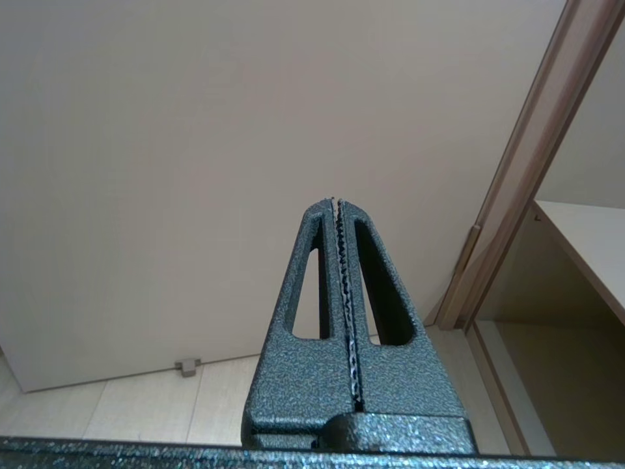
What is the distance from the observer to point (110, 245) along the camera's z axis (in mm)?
650

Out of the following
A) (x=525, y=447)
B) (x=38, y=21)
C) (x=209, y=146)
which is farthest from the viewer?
(x=525, y=447)

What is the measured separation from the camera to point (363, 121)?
0.648m

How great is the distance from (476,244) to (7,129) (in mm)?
837

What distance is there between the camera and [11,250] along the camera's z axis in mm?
606

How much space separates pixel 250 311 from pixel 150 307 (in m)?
0.192

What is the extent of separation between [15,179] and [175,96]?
247 millimetres

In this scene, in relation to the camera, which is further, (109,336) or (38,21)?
(109,336)

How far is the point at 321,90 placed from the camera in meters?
0.599

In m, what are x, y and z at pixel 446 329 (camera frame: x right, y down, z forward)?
(0.340, 0.241, 1.072)

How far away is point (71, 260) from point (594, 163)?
902 mm

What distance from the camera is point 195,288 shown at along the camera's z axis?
2.471 feet

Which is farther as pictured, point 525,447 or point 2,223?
point 525,447

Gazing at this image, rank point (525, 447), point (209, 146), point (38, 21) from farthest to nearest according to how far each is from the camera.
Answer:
point (525, 447) > point (209, 146) > point (38, 21)

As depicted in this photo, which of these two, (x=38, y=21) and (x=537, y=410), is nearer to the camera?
(x=38, y=21)

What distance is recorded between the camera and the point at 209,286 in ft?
2.489

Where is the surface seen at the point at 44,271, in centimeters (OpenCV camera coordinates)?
(-42.3, 5.8, 64.2)

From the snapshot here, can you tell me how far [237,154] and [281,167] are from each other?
7.5cm

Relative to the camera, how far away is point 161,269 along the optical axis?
2.315 feet

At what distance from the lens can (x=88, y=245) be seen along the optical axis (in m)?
0.639

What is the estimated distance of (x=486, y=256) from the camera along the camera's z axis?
921 mm

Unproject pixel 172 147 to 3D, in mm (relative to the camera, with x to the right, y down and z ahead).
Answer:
(-198, -124, 589)

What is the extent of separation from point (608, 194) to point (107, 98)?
866mm
